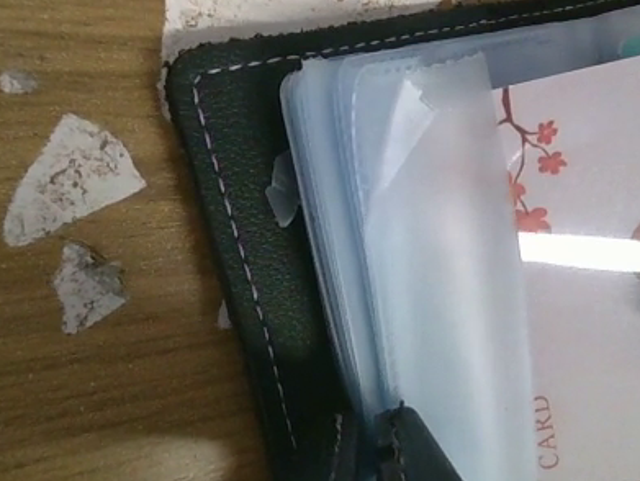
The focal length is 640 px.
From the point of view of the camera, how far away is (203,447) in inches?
3.57

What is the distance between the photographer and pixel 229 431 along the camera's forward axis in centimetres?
9.2

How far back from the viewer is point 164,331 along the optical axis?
0.284ft

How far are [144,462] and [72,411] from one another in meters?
0.012

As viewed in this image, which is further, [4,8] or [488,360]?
[488,360]

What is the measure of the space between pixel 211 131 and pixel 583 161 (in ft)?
0.181

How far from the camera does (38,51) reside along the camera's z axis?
3.01 inches

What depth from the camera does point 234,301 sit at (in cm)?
8.7

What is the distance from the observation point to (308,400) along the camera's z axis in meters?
0.092

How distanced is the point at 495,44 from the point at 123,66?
58 millimetres

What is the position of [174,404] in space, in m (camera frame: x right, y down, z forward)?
(-0.019, 0.022, 0.088)

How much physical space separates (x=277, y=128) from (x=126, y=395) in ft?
0.131

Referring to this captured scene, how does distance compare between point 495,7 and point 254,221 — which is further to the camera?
point 495,7

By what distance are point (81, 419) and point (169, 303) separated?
0.058 ft

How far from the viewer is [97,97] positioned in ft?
0.263

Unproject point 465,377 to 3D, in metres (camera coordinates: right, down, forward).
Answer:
(0.022, 0.021, 0.097)

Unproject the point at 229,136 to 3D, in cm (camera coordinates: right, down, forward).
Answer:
(-1.2, -1.4, 8.4)

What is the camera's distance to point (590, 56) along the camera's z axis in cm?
11.1

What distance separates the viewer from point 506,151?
0.094 m
